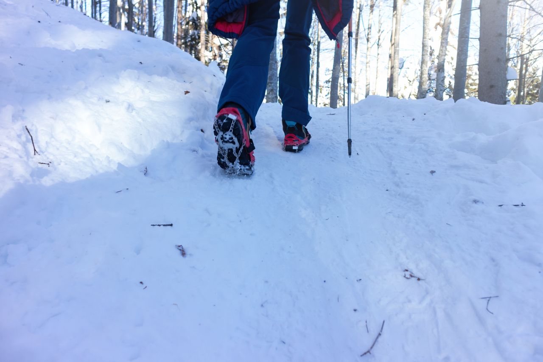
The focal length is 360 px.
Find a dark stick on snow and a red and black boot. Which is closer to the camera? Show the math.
Dark stick on snow: at (374, 341), depth ≈ 90.4 cm
Red and black boot: at (234, 141), depth ≈ 128.8 cm
Depths: 90.4 < 128.8
Closer: dark stick on snow
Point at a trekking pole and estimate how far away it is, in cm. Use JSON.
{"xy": [349, 90], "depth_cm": 185.8}
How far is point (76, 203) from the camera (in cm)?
104.6
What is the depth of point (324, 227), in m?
1.237
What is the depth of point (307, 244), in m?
1.167
